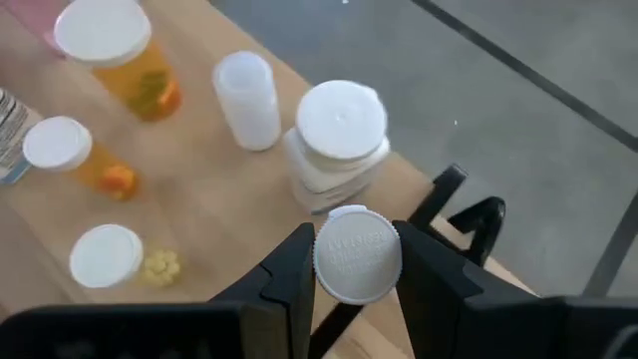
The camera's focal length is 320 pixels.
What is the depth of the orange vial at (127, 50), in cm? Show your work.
True span ≈ 4.2 cm
Edges: (101, 81), (149, 25)
Span in the image = sqrt((149 - 101)^2 + (81 - 25)^2) = 74 px
Distance = focal length * true span / span in the image = 320 * 4.2 / 74 = 18.2 cm
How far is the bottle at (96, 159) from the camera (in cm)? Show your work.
True span ≈ 5.9 cm
Edges: (28, 132), (136, 176)
Span in the image = sqrt((136 - 28)^2 + (176 - 132)^2) = 117 px
Distance = focal length * true span / span in the image = 320 * 5.9 / 117 = 16.1 cm
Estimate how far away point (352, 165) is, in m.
0.144
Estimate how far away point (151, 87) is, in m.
0.198
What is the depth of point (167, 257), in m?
0.193
